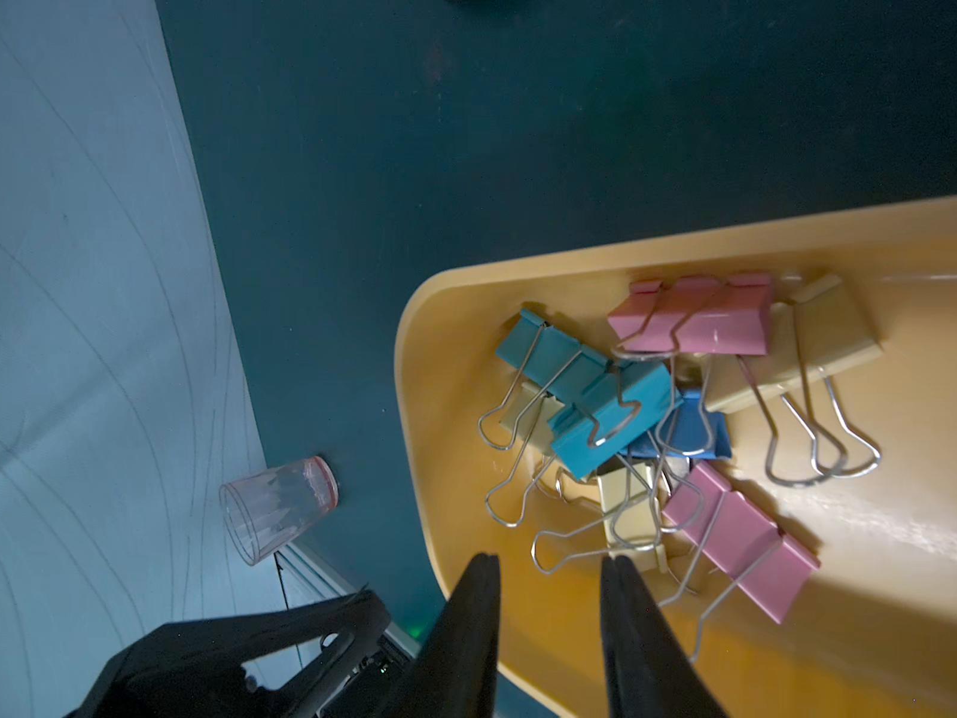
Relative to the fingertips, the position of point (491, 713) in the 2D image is lower.
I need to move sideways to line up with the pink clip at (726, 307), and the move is 6 centimetres to the right.
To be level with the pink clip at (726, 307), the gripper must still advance 6 centimetres.
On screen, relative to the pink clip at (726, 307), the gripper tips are lower.
